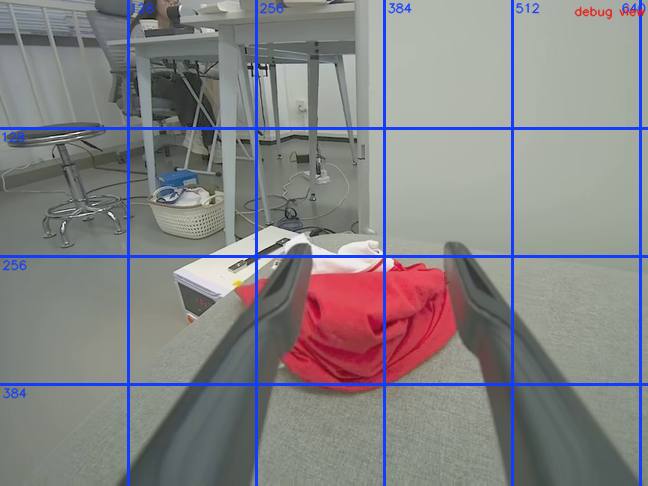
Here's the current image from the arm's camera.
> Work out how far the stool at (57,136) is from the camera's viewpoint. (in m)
~1.33 m.
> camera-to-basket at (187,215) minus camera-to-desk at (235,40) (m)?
~0.42 m.
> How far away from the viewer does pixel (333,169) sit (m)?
~2.38 m.
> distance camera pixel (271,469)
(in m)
~0.24 m.
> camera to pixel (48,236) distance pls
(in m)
~1.62 m.
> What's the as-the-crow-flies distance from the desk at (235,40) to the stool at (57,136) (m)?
~0.87 m.
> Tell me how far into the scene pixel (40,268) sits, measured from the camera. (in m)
~1.35 m.
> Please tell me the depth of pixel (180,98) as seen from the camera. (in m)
~2.31 m.
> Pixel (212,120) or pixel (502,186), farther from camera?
Pixel (212,120).
